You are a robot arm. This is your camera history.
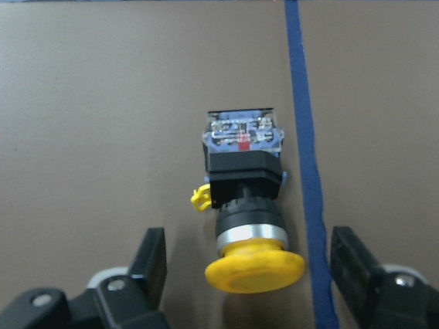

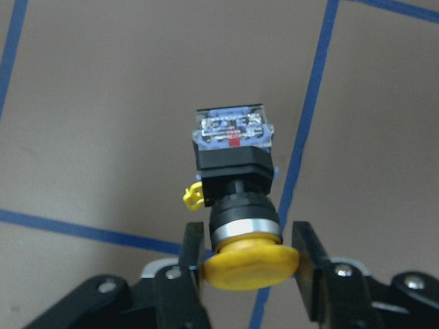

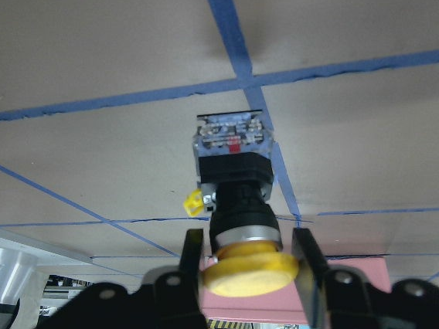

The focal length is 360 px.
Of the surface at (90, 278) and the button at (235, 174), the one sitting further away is the surface at (90, 278).
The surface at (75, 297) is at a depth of 10.2 cm.
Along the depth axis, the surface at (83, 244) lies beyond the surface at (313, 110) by 38.7 cm.
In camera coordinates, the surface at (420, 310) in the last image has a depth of 9.4 cm.
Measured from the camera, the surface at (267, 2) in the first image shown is 25.3 cm away.
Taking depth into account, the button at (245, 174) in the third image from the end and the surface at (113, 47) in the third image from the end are 14.0 cm apart.
